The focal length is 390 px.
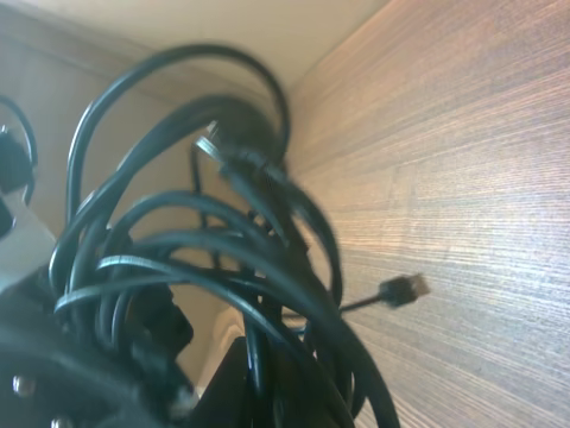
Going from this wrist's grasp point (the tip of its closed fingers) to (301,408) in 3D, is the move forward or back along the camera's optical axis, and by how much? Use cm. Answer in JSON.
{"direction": "back", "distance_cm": 3.5}

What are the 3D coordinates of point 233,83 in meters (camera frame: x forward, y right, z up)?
(1.015, -0.138, 0.346)

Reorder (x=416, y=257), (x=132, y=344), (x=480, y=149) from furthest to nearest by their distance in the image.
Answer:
(x=416, y=257)
(x=480, y=149)
(x=132, y=344)

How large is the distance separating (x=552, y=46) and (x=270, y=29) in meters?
0.558

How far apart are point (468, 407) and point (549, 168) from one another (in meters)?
0.179

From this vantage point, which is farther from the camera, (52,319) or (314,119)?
(314,119)

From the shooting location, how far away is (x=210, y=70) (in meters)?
0.996

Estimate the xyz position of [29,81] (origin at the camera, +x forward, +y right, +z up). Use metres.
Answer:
(0.881, -0.615, 0.318)

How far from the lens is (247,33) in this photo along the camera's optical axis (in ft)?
2.575

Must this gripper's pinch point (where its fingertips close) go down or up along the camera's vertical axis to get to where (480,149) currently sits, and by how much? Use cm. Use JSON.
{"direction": "up", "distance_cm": 9.1}

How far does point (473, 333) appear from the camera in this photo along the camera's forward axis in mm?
297

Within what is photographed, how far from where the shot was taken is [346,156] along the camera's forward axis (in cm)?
58.0

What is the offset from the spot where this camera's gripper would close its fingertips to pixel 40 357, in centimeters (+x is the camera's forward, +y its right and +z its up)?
(1.0, -6.4, -0.6)

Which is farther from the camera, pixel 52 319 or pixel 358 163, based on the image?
pixel 358 163

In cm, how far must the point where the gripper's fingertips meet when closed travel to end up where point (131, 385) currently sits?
3.5

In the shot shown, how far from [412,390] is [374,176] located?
251 millimetres

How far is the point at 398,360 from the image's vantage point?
35.8 centimetres

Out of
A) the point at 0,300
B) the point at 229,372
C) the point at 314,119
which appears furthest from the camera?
the point at 314,119

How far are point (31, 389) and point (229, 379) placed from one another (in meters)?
0.093

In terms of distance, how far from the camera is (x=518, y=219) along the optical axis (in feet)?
0.955

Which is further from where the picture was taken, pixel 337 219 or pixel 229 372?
pixel 337 219

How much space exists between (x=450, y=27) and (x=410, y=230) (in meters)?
0.233

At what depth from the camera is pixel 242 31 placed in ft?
2.559

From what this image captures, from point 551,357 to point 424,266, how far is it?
131mm

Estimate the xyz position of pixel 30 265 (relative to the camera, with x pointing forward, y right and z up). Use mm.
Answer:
(144, -99, -20)

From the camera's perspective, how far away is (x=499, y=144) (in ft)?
1.073

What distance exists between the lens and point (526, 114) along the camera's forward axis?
0.311 meters
